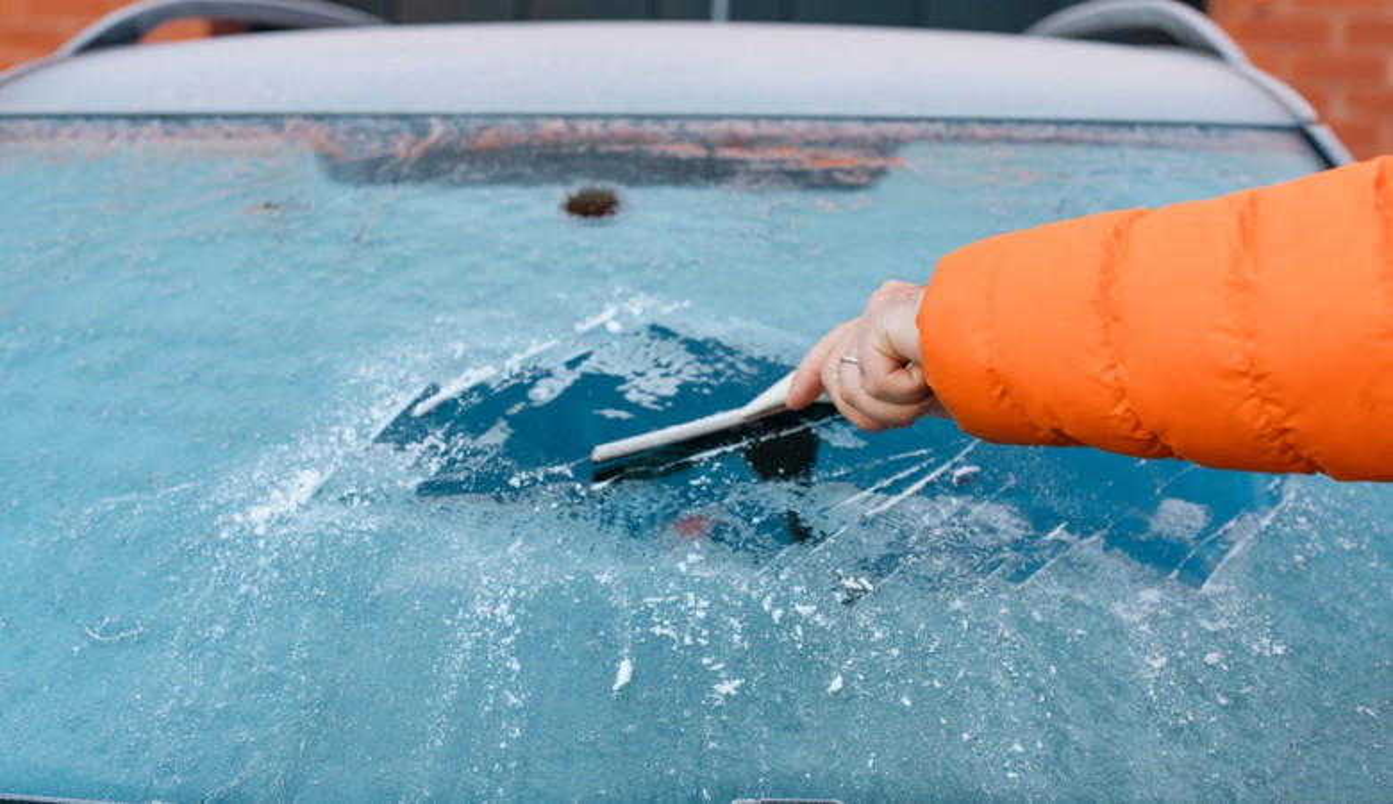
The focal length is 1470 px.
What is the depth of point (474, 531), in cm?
93.2
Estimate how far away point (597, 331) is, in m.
1.094
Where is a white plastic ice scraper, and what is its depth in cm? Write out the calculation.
Pixel: (700, 424)
Edge pixels: (590, 460), (824, 393)
Span in the image = sqrt((824 - 590)**2 + (460 - 393)**2) = 243 px
Real span ~ 16.5 cm
Distance = focal length * real span / span in the image = 1470 * 16.5 / 243 = 99.8 cm
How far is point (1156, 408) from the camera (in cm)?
83.6
